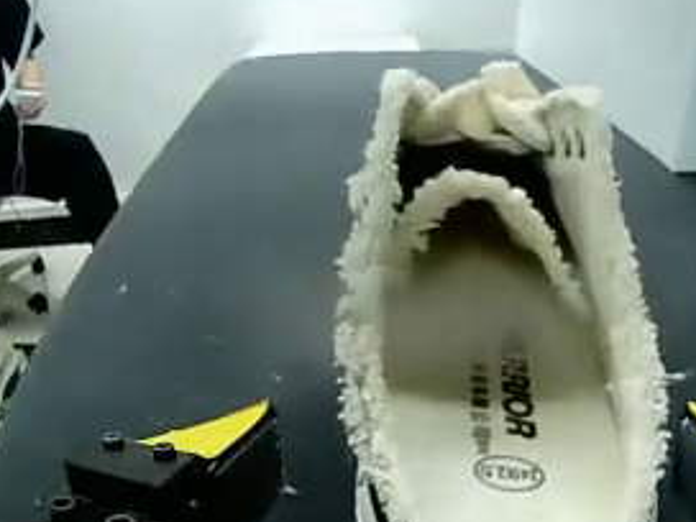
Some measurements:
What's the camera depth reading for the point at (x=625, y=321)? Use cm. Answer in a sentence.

Relative to the camera, the point at (x=625, y=321) sits at a depth of 11.5 centimeters.

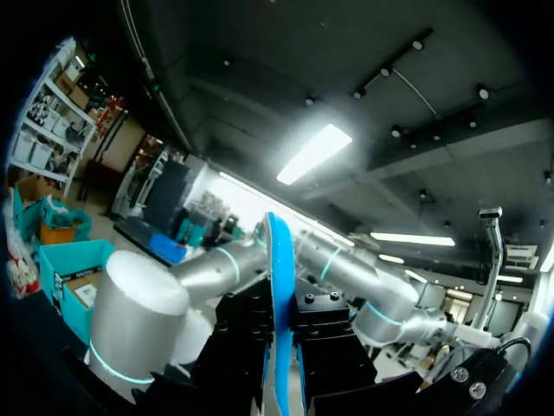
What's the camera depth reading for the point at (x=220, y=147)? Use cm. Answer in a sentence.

Relative to the camera, the point at (x=220, y=147) sits at a depth of 441.6 centimeters.

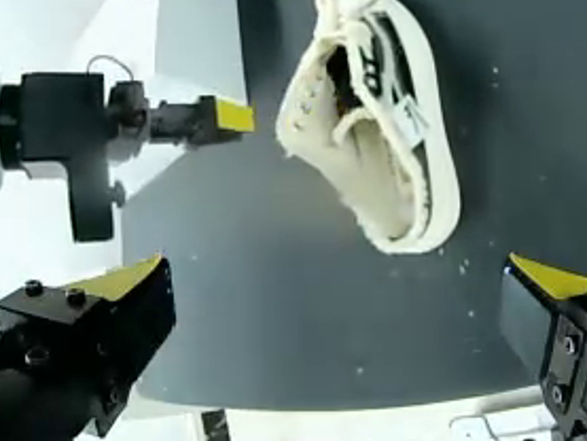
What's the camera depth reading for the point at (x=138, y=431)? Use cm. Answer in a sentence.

Relative to the camera, the point at (x=138, y=431) sits at a depth of 171.9 centimeters.

